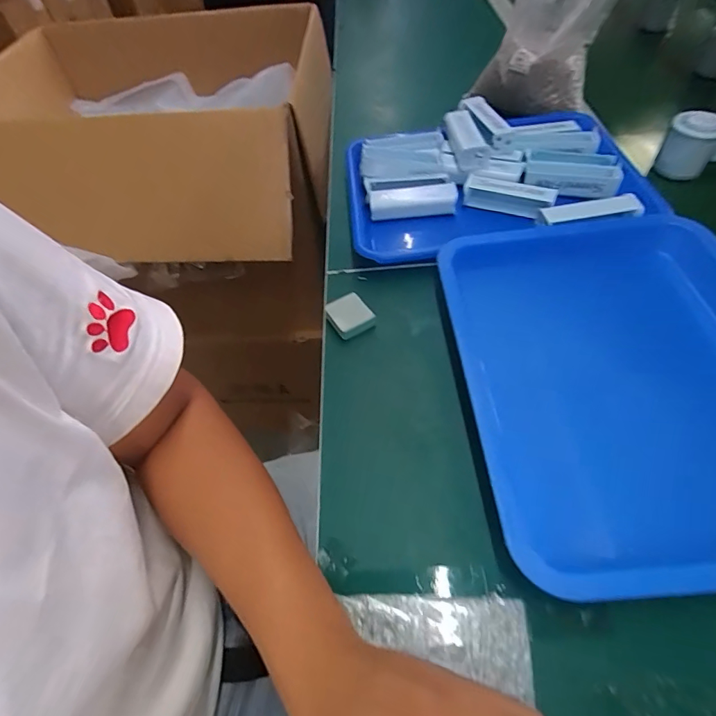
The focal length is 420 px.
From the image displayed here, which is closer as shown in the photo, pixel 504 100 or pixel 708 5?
pixel 504 100

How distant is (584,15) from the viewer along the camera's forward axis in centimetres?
53.3

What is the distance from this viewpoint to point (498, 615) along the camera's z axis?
0.890ft

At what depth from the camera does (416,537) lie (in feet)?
1.000

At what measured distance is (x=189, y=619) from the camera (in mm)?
327

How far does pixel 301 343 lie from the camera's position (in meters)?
0.805

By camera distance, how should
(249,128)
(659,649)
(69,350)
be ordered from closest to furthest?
(69,350) < (659,649) < (249,128)

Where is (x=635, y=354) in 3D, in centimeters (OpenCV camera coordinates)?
(28.5, -0.4, 43.3)

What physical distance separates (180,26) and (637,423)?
117.6 centimetres

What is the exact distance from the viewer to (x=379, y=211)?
1.684 feet

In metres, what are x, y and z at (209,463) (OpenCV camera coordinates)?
(-0.110, 0.078, 0.312)

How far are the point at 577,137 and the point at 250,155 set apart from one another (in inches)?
16.32

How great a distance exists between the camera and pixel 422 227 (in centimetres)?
52.1

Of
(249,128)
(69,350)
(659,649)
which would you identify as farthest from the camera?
(249,128)

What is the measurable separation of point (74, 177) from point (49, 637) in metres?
0.551

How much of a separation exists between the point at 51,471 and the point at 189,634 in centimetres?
19.2

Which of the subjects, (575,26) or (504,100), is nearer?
(575,26)

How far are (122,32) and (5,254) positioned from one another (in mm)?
1236

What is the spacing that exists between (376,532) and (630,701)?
172 millimetres

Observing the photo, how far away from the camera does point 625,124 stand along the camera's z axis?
2.882 feet

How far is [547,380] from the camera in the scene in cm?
48.1

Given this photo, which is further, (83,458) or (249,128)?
(249,128)

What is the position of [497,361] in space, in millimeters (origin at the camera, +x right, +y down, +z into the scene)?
(164, 5, 498)
